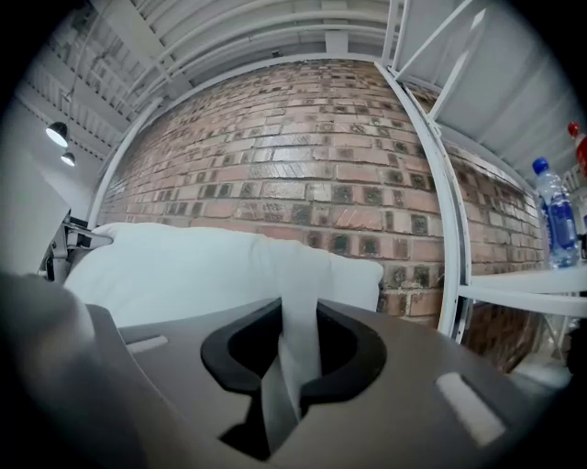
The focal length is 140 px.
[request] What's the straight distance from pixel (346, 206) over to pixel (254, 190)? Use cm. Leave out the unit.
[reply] 24
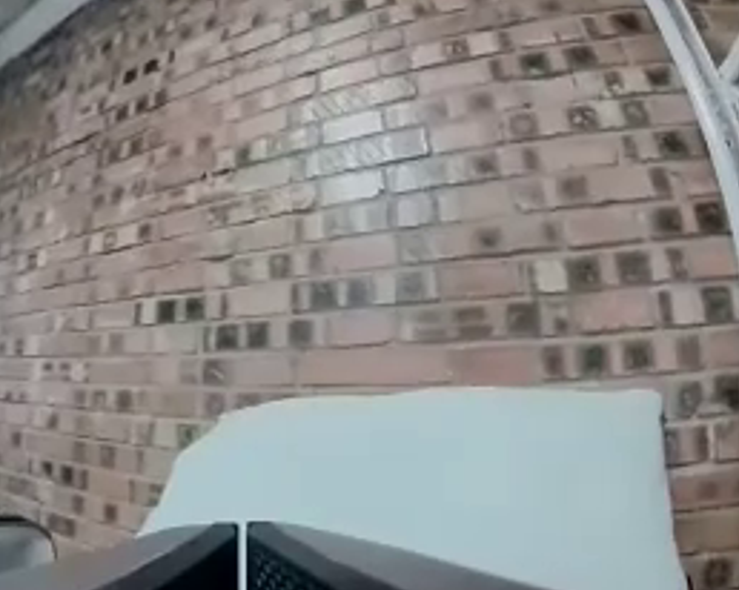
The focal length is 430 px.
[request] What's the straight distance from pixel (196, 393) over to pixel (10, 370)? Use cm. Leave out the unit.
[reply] 64
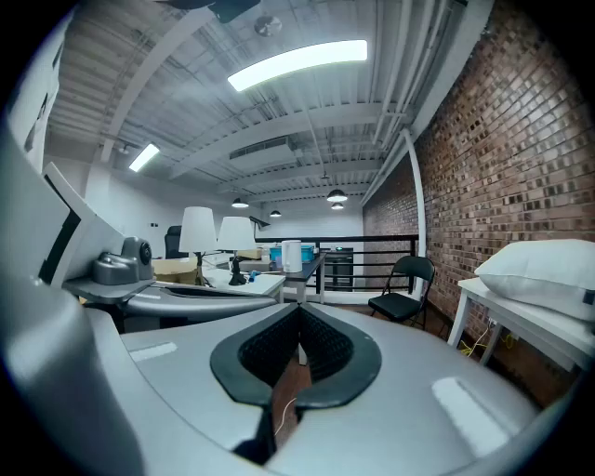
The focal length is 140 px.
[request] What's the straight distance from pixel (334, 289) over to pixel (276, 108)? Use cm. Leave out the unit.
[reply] 319
